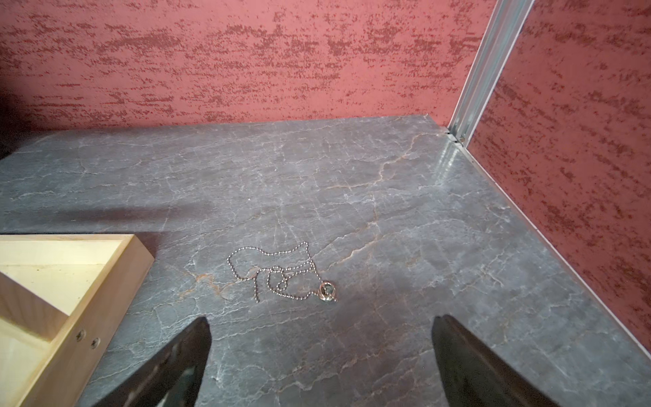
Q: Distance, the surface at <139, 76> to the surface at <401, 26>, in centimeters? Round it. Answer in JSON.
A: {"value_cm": 43}
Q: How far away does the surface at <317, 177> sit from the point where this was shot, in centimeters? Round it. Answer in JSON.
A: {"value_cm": 32}
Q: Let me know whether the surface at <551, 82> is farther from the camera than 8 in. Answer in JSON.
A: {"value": true}
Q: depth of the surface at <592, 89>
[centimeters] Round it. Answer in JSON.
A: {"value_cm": 26}
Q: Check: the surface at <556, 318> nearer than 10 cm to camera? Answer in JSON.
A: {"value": false}
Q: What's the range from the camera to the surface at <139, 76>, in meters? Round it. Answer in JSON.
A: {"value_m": 0.37}
